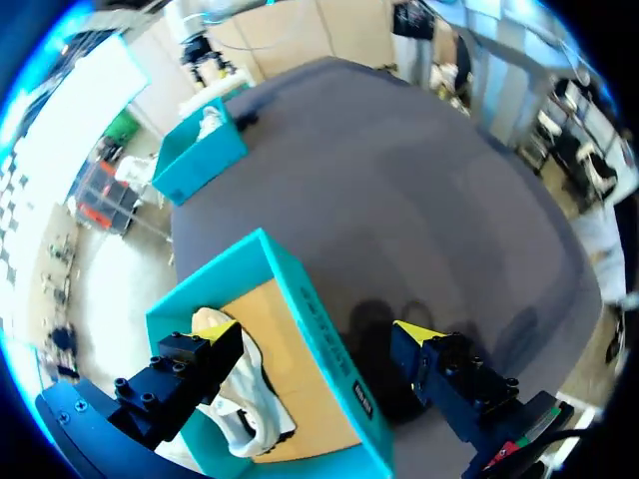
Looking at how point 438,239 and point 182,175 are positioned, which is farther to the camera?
point 182,175

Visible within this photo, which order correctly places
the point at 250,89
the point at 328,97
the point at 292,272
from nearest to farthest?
the point at 292,272 → the point at 328,97 → the point at 250,89

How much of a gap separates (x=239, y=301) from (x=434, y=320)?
0.36m

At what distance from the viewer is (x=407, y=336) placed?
0.09 m

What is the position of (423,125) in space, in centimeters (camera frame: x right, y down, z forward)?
(28.9, -32.4, 45.5)

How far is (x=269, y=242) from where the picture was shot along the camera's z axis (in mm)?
270

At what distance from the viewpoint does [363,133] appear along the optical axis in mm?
491

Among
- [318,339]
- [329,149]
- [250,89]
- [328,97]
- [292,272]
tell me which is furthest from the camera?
[250,89]

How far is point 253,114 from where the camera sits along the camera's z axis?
2.329ft

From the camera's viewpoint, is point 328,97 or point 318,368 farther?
point 328,97

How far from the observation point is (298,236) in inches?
16.55

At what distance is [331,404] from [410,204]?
0.39m

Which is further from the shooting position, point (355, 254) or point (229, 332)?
point (355, 254)

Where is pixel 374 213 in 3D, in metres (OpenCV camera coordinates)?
(0.110, -0.060, 0.394)

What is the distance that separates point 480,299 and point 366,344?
214 millimetres

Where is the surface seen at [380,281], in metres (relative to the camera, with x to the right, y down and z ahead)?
(0.106, 0.063, 0.341)

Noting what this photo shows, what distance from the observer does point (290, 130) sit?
1.906ft

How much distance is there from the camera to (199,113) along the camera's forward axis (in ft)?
2.16

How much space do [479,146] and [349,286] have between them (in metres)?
0.49

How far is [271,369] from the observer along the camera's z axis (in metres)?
0.33

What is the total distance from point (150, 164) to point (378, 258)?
2.84 meters

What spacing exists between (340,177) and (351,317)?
0.29 m

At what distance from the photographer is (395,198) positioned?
39.4cm
